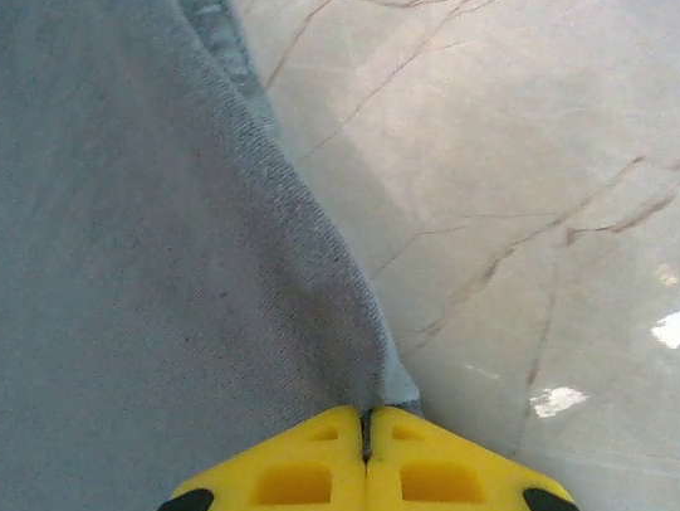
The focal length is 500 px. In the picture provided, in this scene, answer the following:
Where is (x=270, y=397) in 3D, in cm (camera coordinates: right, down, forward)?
(-1.7, 3.6, 12.6)

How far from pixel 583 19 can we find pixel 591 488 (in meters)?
0.099

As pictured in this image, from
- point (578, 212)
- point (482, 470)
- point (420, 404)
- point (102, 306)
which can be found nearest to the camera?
point (482, 470)

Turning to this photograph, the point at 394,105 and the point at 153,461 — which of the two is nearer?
the point at 394,105

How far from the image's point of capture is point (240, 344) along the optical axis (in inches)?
5.00

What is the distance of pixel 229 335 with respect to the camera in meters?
0.128

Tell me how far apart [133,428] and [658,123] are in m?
0.154

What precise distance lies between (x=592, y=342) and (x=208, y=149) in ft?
0.312

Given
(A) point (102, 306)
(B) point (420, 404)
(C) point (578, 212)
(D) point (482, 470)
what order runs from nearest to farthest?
(D) point (482, 470), (C) point (578, 212), (B) point (420, 404), (A) point (102, 306)

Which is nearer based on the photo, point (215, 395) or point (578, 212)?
point (578, 212)

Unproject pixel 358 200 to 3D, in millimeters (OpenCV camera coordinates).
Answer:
(4, -12, 111)

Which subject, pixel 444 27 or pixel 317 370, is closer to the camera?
pixel 444 27

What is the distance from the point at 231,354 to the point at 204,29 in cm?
7.9

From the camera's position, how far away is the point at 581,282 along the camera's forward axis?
99 mm

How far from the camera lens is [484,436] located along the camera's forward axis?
4.48 inches

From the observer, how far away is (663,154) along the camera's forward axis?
0.089 metres

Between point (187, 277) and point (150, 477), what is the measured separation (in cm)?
6.6

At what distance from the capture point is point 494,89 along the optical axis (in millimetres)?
96

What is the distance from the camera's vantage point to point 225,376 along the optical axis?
0.131 meters

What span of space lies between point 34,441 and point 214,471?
0.426 ft

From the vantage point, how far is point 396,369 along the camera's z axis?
4.26 inches

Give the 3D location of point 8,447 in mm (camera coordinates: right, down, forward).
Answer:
(-111, 64, 169)

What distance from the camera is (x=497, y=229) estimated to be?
0.102 meters
